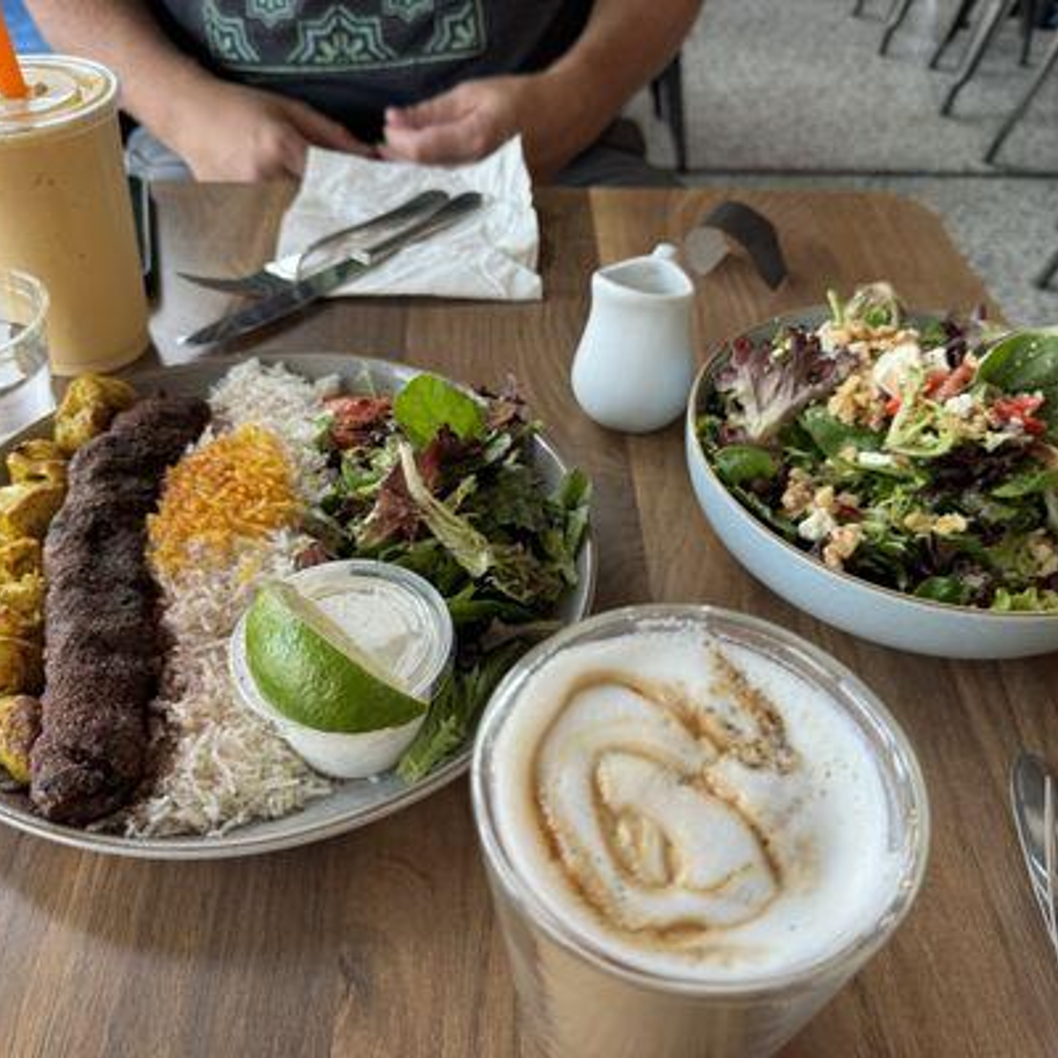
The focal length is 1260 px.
Camera-to-salad bowl near column 903, row 607 range?
Options: 0.258 m | 0.074 m | 0.482 m | 0.138 m
0.482 m

depth from camera for the fork near column 331, row 239
Options: 1.119 m | 0.715 m
0.715 m

